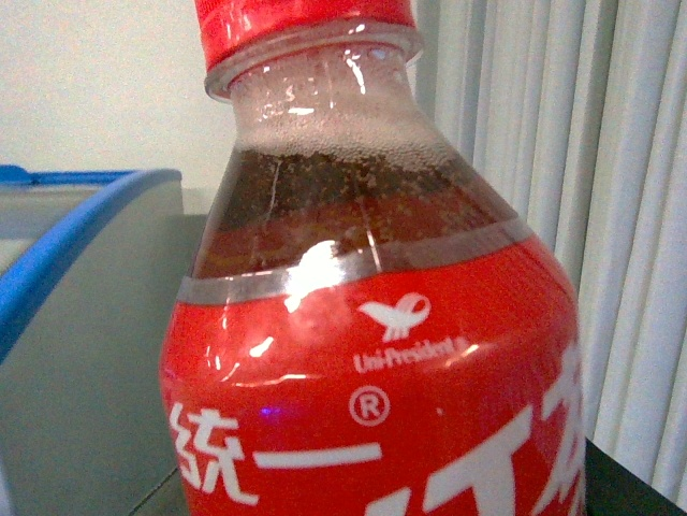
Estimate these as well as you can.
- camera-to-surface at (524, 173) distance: 53.5 cm.
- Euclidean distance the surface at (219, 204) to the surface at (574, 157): 46.5 cm.
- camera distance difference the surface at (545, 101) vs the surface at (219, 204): 39.4 cm.
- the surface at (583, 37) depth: 41.8 cm.
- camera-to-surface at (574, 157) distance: 44.7 cm.
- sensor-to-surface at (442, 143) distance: 8.1 cm.
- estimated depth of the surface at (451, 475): 6.1 cm.
